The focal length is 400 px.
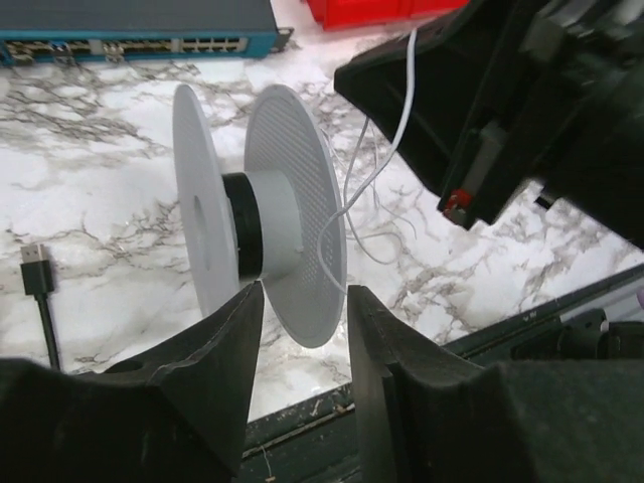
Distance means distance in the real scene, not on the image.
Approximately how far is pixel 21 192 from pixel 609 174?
399 mm

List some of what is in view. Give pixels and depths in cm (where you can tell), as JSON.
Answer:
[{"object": "black cord", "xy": [38, 277]}, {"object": "spool", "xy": [272, 236], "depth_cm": 26.4}]

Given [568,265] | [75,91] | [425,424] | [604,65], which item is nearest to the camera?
[425,424]

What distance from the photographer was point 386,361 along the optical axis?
78 mm

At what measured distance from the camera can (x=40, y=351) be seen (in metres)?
0.32

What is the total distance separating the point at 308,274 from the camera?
27.1 centimetres

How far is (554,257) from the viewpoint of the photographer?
58.0 centimetres

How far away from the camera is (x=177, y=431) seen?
6.4 cm

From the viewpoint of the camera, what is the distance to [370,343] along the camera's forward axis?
0.300 ft

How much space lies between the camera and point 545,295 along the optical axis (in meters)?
0.56

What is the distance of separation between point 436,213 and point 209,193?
353 mm

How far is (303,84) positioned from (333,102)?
0.132 feet

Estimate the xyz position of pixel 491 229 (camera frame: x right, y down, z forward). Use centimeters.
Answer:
(22.7, -2.2, 53.4)

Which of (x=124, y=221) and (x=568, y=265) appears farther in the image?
(x=568, y=265)

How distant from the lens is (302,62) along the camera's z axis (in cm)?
44.6

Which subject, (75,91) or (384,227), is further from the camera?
(384,227)

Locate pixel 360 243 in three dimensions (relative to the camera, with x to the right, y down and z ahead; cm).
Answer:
(4.1, -0.4, 44.7)

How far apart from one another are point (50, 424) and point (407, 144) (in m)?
0.16
